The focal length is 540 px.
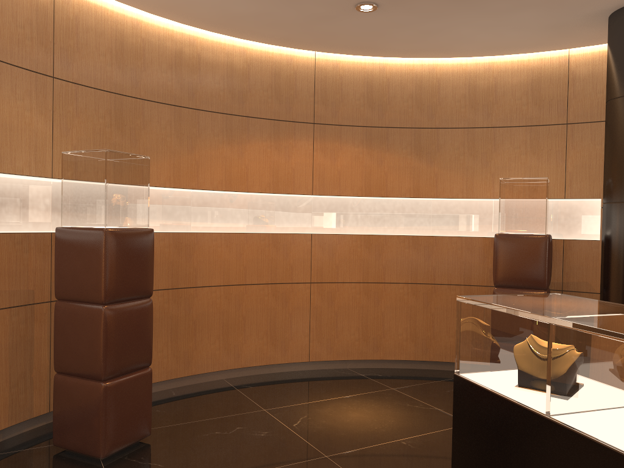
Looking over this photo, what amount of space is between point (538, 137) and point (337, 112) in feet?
6.76

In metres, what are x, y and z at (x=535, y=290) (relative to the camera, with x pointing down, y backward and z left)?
(0.50, -4.76, -1.97)

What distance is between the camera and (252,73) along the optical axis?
5355 mm

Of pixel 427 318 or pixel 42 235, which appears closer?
pixel 42 235

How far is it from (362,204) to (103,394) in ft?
10.7

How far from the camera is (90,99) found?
4.28 meters

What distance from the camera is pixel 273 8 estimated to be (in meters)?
4.42

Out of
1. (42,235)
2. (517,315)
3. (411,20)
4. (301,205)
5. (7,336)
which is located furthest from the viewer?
(301,205)

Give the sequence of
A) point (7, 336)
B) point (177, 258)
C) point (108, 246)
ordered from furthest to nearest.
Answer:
point (177, 258) → point (7, 336) → point (108, 246)

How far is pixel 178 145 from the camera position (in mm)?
4930

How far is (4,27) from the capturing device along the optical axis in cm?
363

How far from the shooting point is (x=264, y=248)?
5.47 meters

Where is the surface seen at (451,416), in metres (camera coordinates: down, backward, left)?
(1.49, -4.42, -1.14)

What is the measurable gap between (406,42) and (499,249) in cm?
215

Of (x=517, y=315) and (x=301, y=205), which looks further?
(x=301, y=205)

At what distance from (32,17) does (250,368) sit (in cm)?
361

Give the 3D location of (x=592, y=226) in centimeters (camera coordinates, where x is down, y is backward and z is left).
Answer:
(-7, -527, -274)

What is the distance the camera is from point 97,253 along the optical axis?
341 cm

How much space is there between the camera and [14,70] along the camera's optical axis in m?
3.71

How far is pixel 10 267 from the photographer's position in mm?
3719

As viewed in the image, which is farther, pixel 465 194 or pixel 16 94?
pixel 465 194

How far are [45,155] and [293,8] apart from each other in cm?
225

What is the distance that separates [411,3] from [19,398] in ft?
13.6
